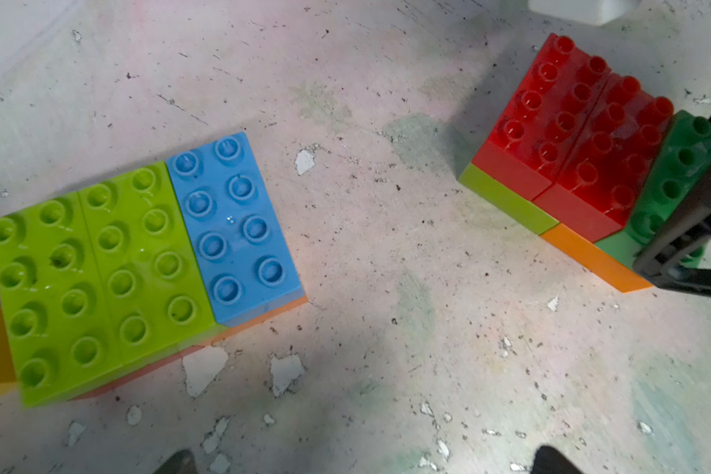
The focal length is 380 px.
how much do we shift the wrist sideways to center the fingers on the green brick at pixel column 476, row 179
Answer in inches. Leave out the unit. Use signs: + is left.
-2.1
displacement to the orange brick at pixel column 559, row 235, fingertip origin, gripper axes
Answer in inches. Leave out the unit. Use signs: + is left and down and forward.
-3.6, -0.3, 3.8
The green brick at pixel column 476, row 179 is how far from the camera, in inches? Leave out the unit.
7.1
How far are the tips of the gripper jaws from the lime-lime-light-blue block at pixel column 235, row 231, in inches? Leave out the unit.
3.3
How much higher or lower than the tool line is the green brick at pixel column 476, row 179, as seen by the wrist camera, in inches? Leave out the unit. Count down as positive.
-1.1
